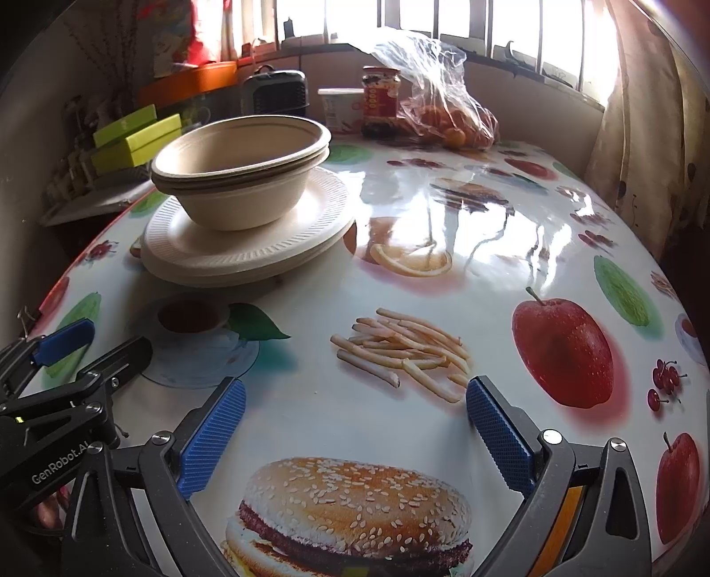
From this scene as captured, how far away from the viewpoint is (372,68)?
0.322 m

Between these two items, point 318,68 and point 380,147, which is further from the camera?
point 318,68

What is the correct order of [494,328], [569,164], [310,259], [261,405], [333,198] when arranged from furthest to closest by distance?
[569,164] > [333,198] > [310,259] > [494,328] > [261,405]

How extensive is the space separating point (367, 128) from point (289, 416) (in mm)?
468

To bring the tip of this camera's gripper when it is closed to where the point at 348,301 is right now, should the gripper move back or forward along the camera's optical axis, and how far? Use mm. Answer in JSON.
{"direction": "forward", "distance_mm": 24}

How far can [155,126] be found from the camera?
14.24 inches

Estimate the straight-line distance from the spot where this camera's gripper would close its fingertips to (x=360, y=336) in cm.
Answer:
2.0

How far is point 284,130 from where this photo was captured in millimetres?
196

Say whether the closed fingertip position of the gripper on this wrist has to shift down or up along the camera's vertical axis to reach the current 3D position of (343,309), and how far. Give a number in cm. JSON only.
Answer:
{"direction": "up", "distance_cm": 3.2}

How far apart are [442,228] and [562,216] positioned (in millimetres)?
182

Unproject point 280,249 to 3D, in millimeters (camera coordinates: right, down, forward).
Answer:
(-42, -29, 149)

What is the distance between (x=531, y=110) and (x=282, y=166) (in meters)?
0.731

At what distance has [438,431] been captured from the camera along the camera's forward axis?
10.2 cm

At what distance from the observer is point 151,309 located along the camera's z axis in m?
0.151

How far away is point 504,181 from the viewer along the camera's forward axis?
0.297 metres

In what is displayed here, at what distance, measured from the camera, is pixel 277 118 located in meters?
0.195

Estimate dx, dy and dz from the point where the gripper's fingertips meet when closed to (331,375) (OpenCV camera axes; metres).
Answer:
(-0.012, -0.003, -0.007)

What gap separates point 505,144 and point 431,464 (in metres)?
0.643

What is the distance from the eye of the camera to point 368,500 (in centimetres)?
8.3

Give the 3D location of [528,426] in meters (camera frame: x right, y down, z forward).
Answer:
(0.056, 0.040, 0.068)

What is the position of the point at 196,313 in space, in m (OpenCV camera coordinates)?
(-0.098, 0.007, 0.148)

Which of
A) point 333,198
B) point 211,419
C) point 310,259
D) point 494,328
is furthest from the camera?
point 333,198

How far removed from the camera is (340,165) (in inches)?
11.98

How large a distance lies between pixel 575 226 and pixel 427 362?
0.269 meters

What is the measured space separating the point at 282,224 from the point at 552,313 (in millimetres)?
196

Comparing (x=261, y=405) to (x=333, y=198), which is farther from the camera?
(x=333, y=198)

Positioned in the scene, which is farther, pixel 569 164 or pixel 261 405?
pixel 569 164
